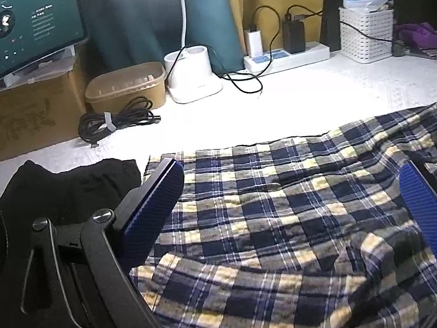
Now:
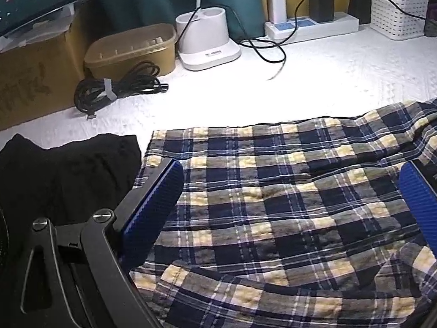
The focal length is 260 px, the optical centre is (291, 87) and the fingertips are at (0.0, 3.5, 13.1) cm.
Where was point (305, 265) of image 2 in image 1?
[275, 254]
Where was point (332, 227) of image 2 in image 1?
[296, 223]
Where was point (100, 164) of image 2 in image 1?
[107, 182]
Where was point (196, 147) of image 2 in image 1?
[186, 167]
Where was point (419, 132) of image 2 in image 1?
[379, 144]
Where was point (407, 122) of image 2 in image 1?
[366, 134]
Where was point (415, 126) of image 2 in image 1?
[375, 138]
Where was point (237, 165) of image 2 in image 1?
[220, 179]
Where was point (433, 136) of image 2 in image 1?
[390, 147]
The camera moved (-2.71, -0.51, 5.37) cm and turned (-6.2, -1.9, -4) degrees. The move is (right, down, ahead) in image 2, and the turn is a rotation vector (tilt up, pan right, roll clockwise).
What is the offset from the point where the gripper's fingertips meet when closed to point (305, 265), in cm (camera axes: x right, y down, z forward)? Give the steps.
Same point in image 1: (275, 254)
Lens distortion: significant, but it mostly cancels in the depth
Without the rotation = (275, 254) rotated by (6.2, 1.9, 4) degrees = (274, 215)
Shift in y = 215 - 265 = -50 px
Pixels from centre = 215 - 87 = 128 px
Depth = (focal length * move down - pixels from centre * move ahead) / shift = (260 * (-0.51) - 128 * 5.37) / (-50) = (-132.6 - 687.36) / (-50) = -819.96 / (-50) = 16.4 cm
Right of the camera: about 1.1 cm
Down from the camera: about 13.5 cm
From the fingertips = (right, down, depth) - fingertips = (1.1, 13.5, 16.4) - (0.0, 3.5, 13.1) = (1.1, 10.0, 3.3) cm
If I closed now, would that point be between the fingertips? no
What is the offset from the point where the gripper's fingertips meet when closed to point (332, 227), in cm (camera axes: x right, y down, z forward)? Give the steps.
Same point in image 1: (296, 223)
Lens distortion: significant, but it mostly cancels in the depth
Without the rotation = (296, 223) rotated by (6.2, 1.9, 4) degrees = (296, 189)
Shift in y = 189 - 227 = -38 px
Pixels from centre = 189 - 87 = 102 px
Depth = (focal length * move down - pixels from centre * move ahead) / shift = (260 * (-0.51) - 102 * 5.37) / (-38) = (-132.6 - 547.74) / (-38) = -680.34 / (-38) = 17.9 cm
Right of the camera: about 3.2 cm
Down from the camera: about 10.8 cm
From the fingertips = (right, down, depth) - fingertips = (3.2, 10.8, 17.9) - (0.0, 3.5, 13.1) = (3.2, 7.3, 4.8) cm
If I closed now, would that point be between the fingertips? no
